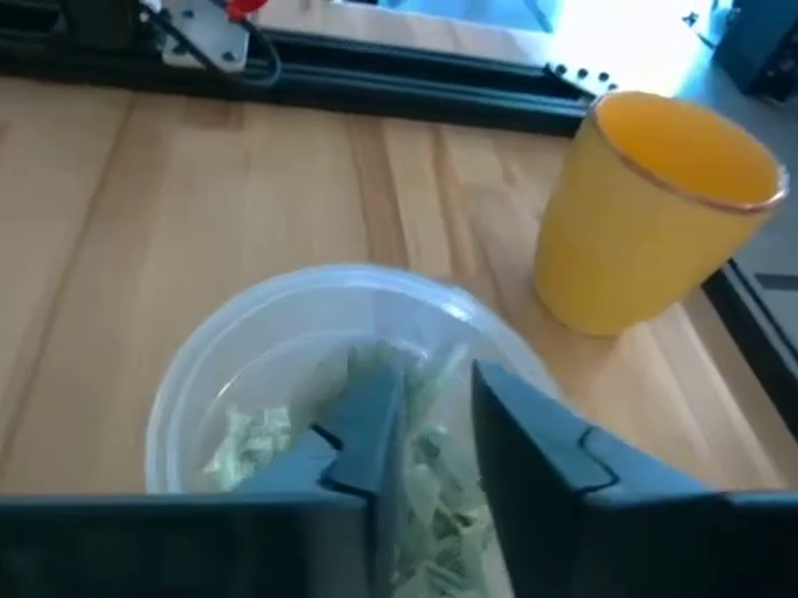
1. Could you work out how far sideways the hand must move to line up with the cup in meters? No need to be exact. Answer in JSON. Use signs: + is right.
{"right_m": 0.09}
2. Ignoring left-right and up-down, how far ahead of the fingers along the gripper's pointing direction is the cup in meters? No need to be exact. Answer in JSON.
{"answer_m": 0.11}
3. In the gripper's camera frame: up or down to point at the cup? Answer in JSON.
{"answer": "up"}
